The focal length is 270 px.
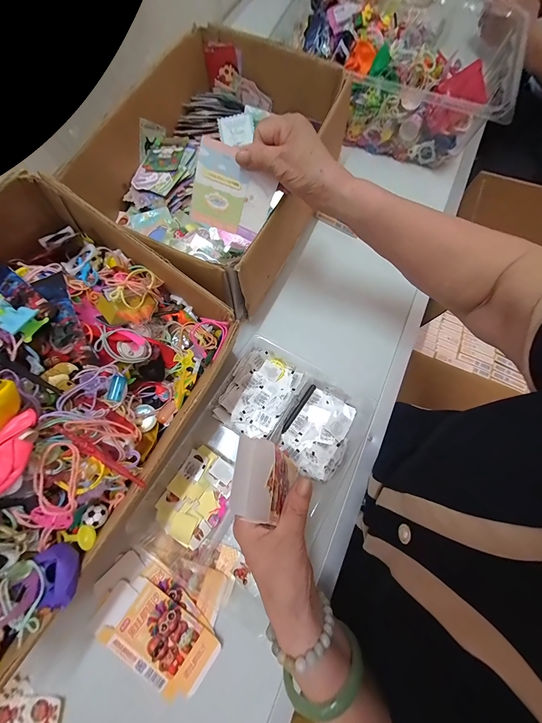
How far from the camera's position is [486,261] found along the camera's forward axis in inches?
12.16

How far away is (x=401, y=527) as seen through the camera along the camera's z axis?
0.28m

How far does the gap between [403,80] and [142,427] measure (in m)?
0.76

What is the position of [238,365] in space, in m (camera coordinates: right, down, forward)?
(-0.049, 0.007, 0.401)

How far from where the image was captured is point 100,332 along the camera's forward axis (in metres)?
0.29

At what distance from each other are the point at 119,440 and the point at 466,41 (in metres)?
1.27

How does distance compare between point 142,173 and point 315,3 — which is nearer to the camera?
point 142,173

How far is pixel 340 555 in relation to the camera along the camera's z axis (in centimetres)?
38.0

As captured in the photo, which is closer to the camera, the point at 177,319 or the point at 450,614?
the point at 450,614

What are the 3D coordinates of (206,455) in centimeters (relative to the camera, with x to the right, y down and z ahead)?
(-9.4, 13.6, 39.0)

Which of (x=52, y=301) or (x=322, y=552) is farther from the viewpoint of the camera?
(x=322, y=552)

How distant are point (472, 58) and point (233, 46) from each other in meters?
0.73

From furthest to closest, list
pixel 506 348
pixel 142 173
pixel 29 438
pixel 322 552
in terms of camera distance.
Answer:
1. pixel 142 173
2. pixel 322 552
3. pixel 506 348
4. pixel 29 438

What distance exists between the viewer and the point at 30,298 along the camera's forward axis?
266 mm

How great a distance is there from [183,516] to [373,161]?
782mm

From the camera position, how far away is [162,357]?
33.9 cm

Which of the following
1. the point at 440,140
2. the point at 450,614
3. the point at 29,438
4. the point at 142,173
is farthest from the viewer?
the point at 440,140

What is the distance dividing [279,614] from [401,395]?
0.47m

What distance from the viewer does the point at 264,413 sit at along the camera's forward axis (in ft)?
1.31

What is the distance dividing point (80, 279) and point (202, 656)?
0.47 m

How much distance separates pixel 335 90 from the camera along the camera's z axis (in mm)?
462

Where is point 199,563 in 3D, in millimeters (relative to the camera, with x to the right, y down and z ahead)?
(-96, 268, 358)

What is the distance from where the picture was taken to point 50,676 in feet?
1.05
